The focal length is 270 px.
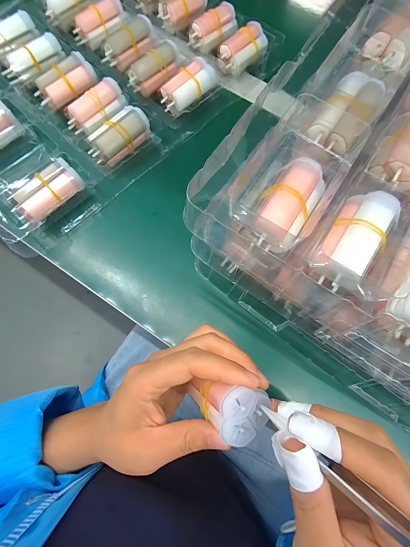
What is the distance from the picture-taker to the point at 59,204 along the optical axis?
0.263 metres

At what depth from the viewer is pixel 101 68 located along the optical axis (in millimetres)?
346

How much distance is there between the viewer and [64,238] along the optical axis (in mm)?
269

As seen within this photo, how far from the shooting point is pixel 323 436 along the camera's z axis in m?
0.132

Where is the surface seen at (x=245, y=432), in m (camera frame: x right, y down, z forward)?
(0.025, 0.096, 0.162)

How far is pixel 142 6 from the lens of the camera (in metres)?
0.362

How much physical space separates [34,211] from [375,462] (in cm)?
30.6

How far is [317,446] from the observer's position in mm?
131

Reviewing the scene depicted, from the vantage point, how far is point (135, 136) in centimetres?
28.6

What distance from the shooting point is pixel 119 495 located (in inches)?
7.58

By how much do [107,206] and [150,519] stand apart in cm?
26.8

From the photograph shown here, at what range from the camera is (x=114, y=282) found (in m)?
0.263

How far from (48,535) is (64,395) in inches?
4.71

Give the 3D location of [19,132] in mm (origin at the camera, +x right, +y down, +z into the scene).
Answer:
(-202, -154, 293)

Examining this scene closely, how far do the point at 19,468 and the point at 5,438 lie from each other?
2.6 centimetres

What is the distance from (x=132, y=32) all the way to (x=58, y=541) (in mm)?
470

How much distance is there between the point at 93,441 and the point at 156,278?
0.460ft

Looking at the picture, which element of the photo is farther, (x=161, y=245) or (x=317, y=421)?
(x=161, y=245)

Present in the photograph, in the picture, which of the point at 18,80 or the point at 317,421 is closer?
the point at 317,421

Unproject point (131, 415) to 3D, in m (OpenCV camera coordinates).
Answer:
(-0.047, 0.091, 0.173)

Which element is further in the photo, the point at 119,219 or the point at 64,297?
the point at 64,297

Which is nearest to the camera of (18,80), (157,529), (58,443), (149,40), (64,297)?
(157,529)

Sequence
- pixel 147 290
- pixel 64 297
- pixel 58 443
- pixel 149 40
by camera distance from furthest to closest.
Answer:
pixel 64 297 → pixel 149 40 → pixel 147 290 → pixel 58 443
